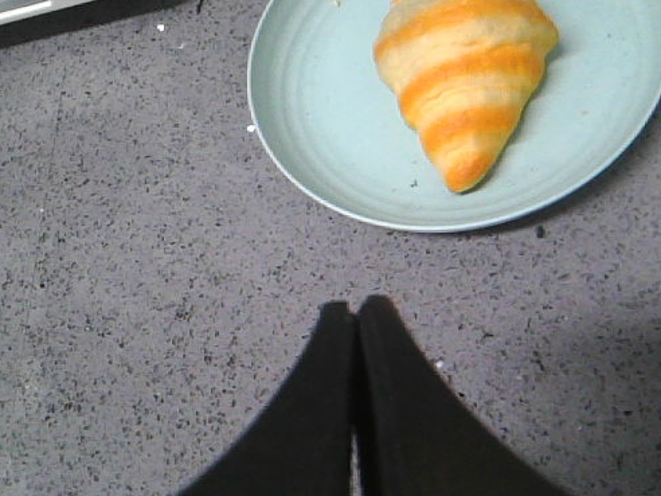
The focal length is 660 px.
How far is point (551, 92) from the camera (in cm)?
31.5
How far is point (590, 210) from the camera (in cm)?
28.6
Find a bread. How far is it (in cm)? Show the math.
Position in the image: (466, 39)
Opposite edges: (387, 15), (531, 93)
Apparent size = sqrt((531 - 387)**2 + (93 - 15)**2) = 164 px
True size ~ 7.7 cm
Depth = focal length * true size / apparent size = 660 * 7.7 / 164 = 31.0 cm
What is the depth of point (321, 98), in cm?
34.9
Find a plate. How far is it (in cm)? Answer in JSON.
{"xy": [332, 129], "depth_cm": 33.8}
